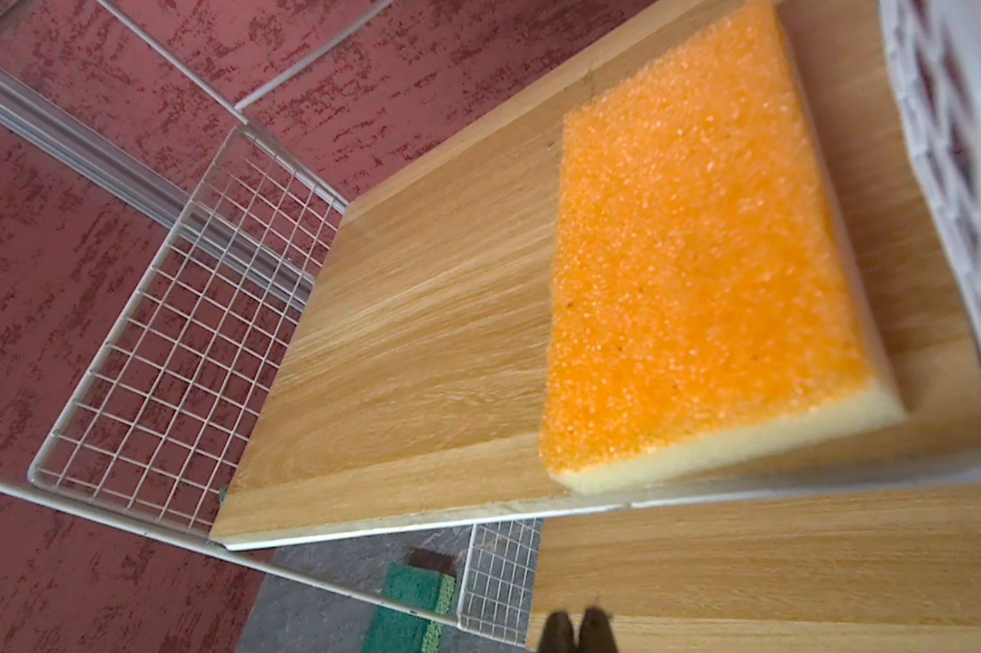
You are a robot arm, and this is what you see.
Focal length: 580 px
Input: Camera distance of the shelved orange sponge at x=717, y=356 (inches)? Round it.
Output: 5 inches from the camera.
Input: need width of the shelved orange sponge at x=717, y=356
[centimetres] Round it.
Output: The shelved orange sponge at x=717, y=356: about 7 centimetres.
